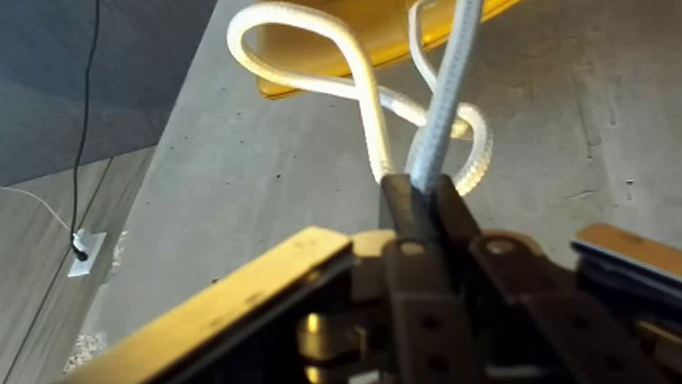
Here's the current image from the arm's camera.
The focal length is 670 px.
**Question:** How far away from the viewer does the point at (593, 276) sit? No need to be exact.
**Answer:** ~13cm.

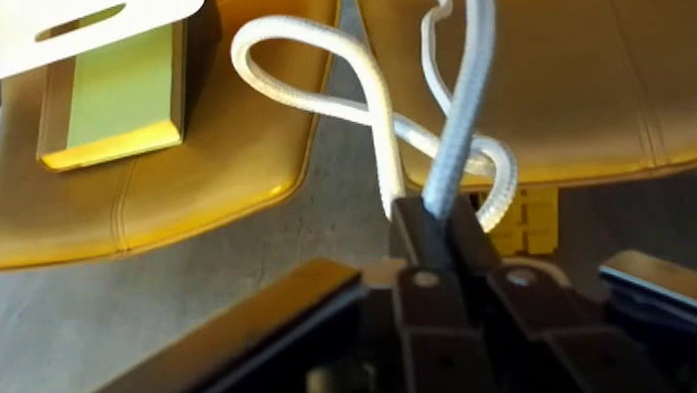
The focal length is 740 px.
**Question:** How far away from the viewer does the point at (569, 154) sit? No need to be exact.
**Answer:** ~54cm.

